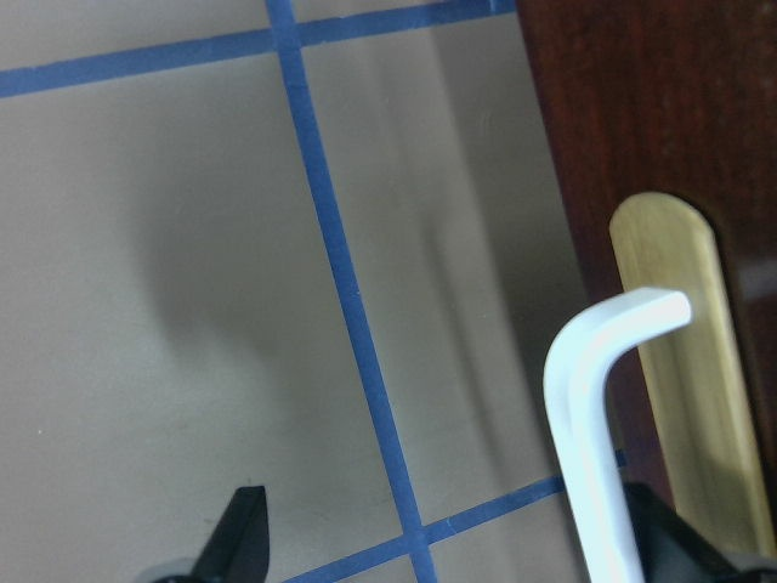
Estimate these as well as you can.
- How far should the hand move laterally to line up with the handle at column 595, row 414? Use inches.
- Right: 1.4 inches
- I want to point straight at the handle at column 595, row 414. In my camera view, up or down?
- Up
